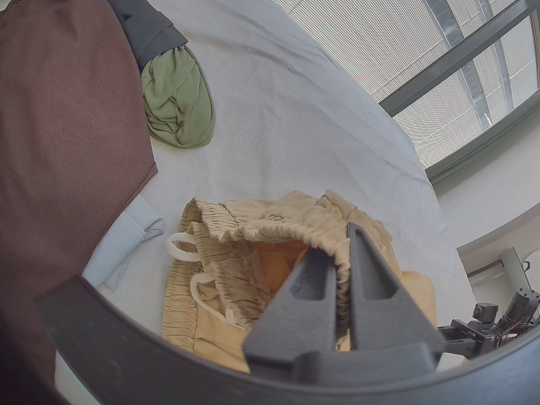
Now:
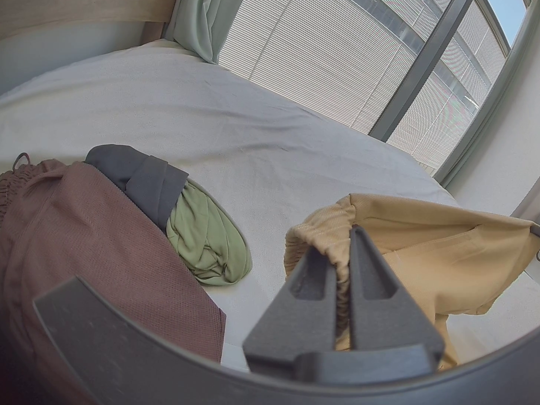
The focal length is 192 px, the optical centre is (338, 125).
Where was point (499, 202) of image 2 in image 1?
[475, 220]
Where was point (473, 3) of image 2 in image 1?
[528, 19]
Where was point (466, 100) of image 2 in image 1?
[483, 116]
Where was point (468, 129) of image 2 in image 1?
[475, 139]
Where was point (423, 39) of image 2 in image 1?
[465, 36]
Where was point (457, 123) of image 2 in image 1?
[466, 129]
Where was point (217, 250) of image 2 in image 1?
[181, 106]
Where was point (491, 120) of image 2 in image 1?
[499, 141]
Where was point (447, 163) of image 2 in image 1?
[442, 163]
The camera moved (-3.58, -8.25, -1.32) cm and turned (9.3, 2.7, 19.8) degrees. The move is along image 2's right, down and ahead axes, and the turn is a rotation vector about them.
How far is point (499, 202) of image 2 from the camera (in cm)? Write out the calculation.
Match in image 1: (475, 220)
Lens distortion: too large to triangulate
Estimated depth ≈ 145.8 cm
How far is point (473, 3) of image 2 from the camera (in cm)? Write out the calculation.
Match in image 1: (528, 19)
Lens distortion: too large to triangulate
Estimated depth ≈ 135.1 cm
